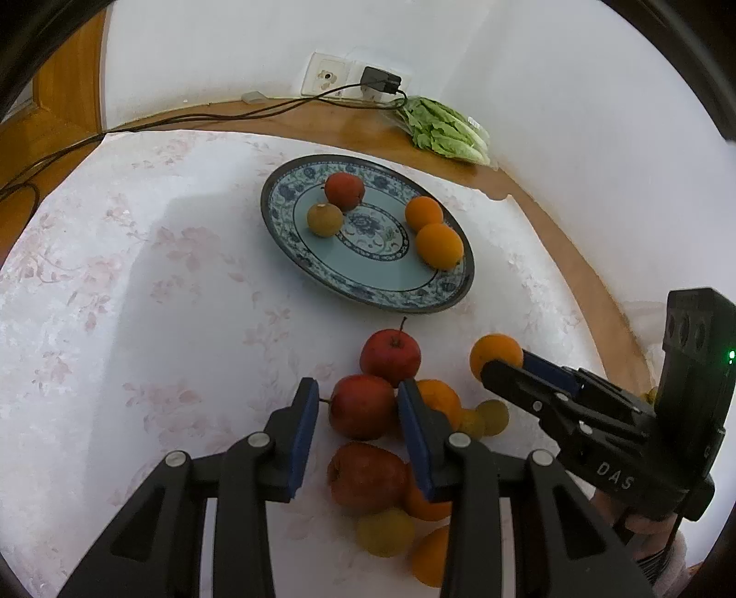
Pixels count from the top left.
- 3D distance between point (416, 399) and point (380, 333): 5.0 centimetres
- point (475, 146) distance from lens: 41.2 centimetres
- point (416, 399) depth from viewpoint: 10.1 centimetres
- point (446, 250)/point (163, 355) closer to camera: Point (163, 355)
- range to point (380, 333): 14.4 centimetres
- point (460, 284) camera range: 20.3 centimetres
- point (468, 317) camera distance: 21.0 centimetres
